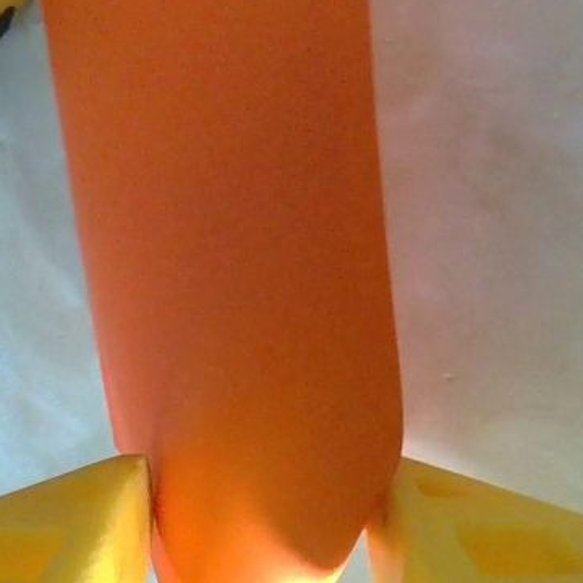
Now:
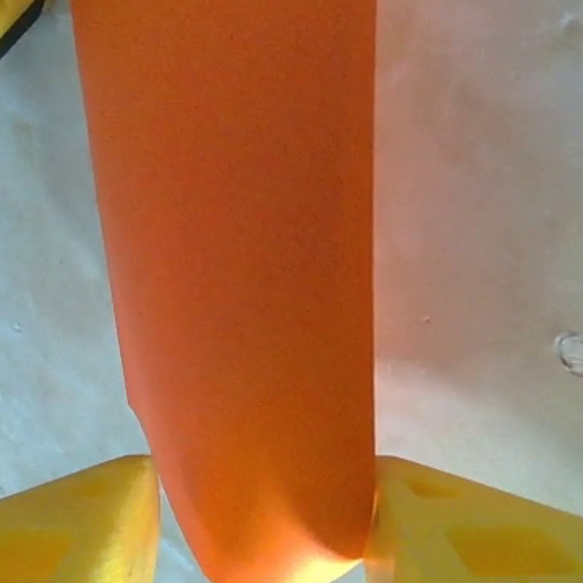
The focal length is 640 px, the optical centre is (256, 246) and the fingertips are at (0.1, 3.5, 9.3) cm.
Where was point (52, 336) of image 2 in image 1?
[32, 362]
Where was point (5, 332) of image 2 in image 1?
out of view
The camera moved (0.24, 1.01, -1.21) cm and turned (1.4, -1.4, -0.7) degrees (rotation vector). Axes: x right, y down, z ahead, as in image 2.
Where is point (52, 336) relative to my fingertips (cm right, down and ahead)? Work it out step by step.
In image 1: (32, 362)
Lens distortion: small
With the camera's turn undone = (32, 362) rotated by (-1.4, 1.4, 0.7) degrees = (47, 375)
Parallax in y = 375 − 336 = 39 px
Pixels from centre = 375 − 246 = 129 px
Depth = (focal length × move down − pixels from centre × move ahead) ÷ parallax = (640 × 1.01 − 129 × (-1.21)) ÷ 39 = (646.4 − (-156.09)) ÷ 39 = 802.49 ÷ 39 = 20.6 cm
Right of the camera = (x − centre x) × depth ÷ focal length = (52 − 256) × 20.6 ÷ 640 = -6.6 cm
Down from the camera = (y − centre y) × depth ÷ focal length = (336 − 246) × 20.6 ÷ 640 = 2.9 cm
Offset = (right, down, depth) − fingertips = (-6.6, 2.9, 20.6) − (0.1, 3.5, 9.3) = (-6.7, -0.6, 11.3) cm
Between the fingers? no
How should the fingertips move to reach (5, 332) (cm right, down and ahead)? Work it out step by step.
In image 1: out of view, so can't triangulate
Estimated depth ≈ 22.5 cm
Right of the camera = (x − centre x) × depth ÷ focal length = (5 − 256) × 22.5 ÷ 640 = -8.8 cm
Down from the camera = (y − centre y) × depth ÷ focal length = (332 − 246) × 22.5 ÷ 640 = 3.0 cm
Offset = (right, down, depth) − fingertips = (-8.8, 3.0, 22.5) − (0.1, 3.5, 9.3) = (-8.9, -0.5, 13.2) cm
Between the fingers? no
